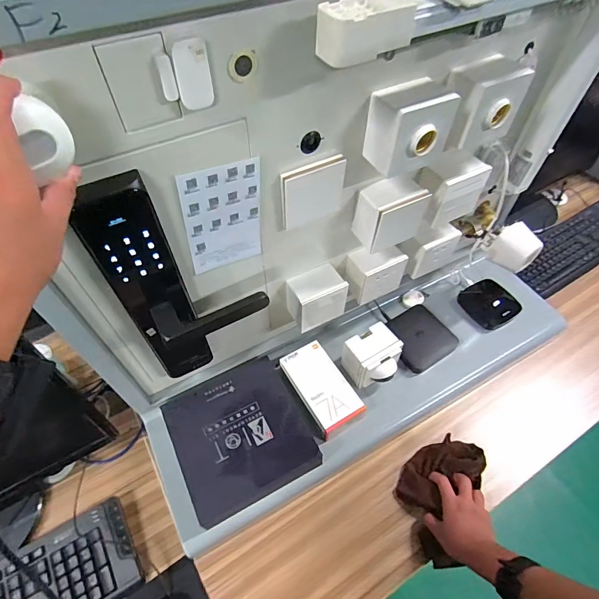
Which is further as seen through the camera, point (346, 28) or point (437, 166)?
point (437, 166)

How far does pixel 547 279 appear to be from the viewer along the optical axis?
0.949m

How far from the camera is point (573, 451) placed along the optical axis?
4.504ft

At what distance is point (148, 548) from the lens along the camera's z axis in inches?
24.55

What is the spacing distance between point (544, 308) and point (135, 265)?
808 millimetres

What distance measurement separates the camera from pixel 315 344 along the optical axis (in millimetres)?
722

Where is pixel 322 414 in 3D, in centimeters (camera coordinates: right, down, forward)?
(3.8, 19.0, 64.1)

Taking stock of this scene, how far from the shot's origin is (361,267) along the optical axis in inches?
25.90

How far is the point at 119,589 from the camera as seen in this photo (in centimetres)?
58.2

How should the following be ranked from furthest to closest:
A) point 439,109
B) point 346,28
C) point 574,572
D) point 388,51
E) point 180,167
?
point 574,572, point 439,109, point 180,167, point 388,51, point 346,28

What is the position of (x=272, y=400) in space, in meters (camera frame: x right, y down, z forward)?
(-0.047, 0.171, 0.656)

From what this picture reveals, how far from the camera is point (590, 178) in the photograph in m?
1.220

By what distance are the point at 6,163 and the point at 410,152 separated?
1.307 ft

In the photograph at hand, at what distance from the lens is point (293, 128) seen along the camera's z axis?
1.418ft

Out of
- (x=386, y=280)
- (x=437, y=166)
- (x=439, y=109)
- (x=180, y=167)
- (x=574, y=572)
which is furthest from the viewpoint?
(x=574, y=572)

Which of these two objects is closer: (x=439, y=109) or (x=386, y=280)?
(x=439, y=109)

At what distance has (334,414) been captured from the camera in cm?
64.0

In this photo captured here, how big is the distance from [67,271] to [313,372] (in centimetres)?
41.8

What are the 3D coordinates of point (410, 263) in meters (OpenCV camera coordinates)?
(0.208, -0.067, 0.723)

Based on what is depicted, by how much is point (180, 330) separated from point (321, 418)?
291 millimetres

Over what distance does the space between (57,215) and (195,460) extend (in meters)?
0.445

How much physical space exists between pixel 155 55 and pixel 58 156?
114 mm

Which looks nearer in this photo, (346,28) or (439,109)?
(346,28)
